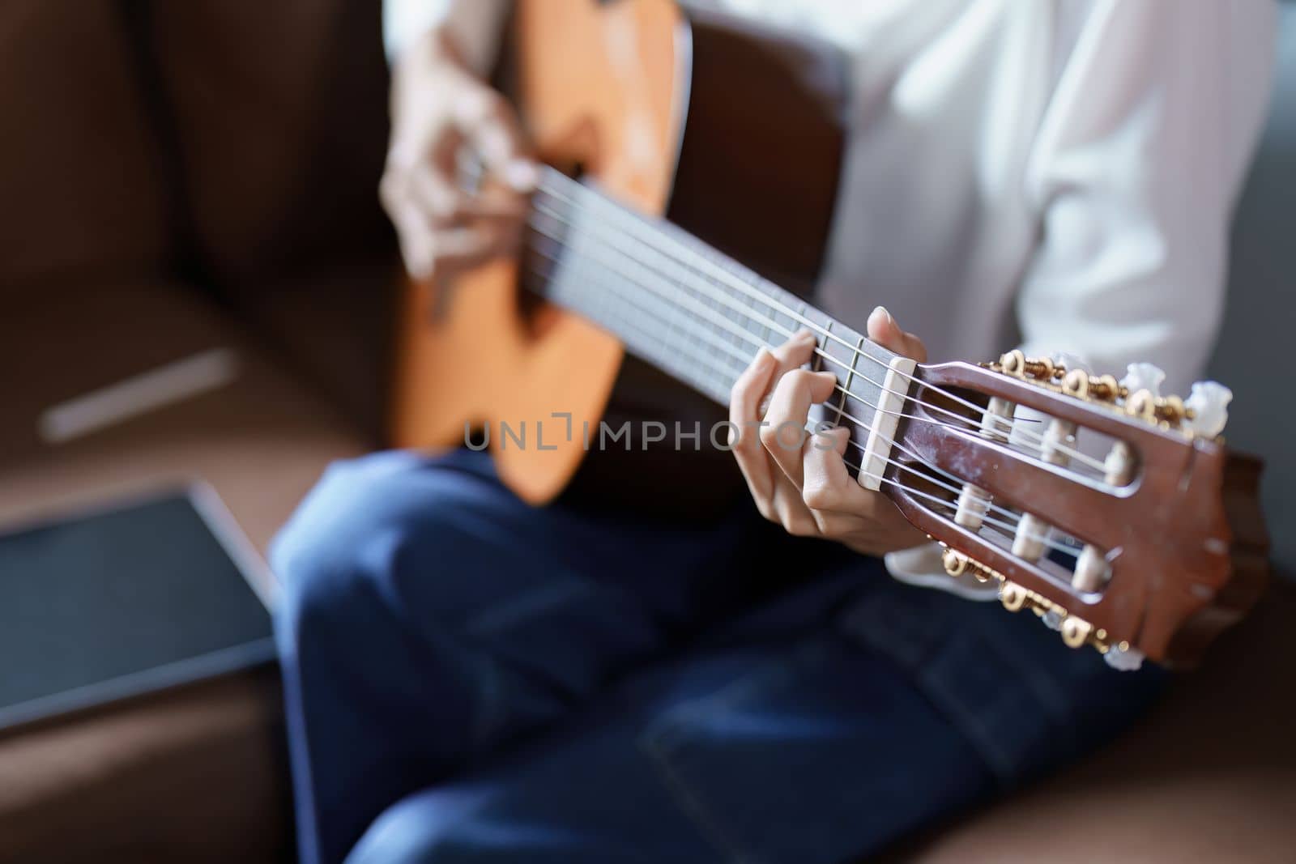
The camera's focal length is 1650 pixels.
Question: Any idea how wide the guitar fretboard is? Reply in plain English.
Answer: My estimate is 60 mm.

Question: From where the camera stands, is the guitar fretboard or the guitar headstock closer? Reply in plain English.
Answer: I'd say the guitar headstock.

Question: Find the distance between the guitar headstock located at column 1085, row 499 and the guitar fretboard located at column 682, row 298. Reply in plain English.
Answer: Straight line: 246 mm.

